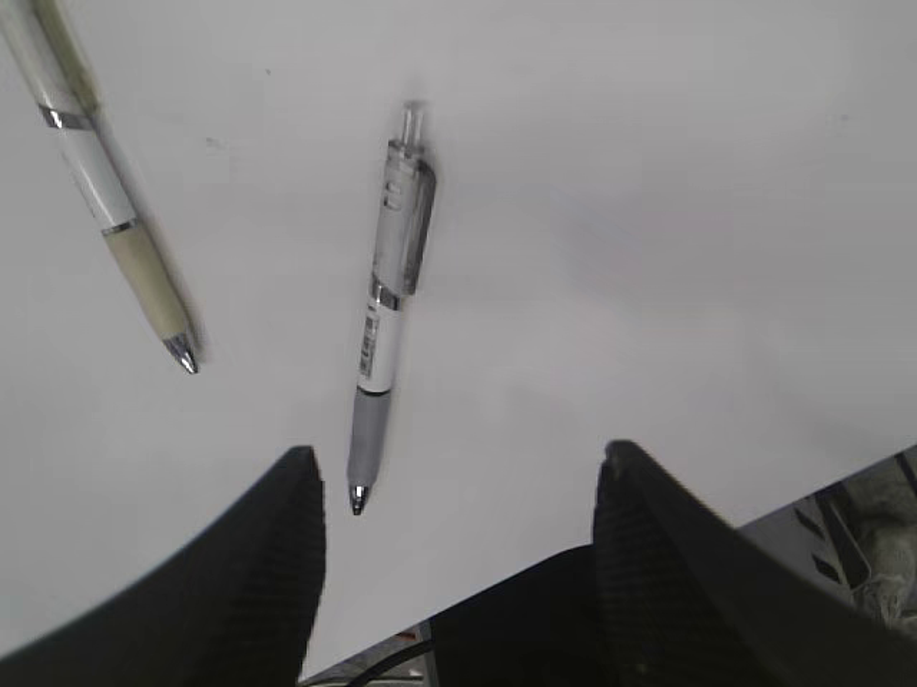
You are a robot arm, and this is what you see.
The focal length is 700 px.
Operator: Give the distance from the end effector fingertips to the pen at (409,186). Reply in plain English.
Robot: About 110 millimeters.
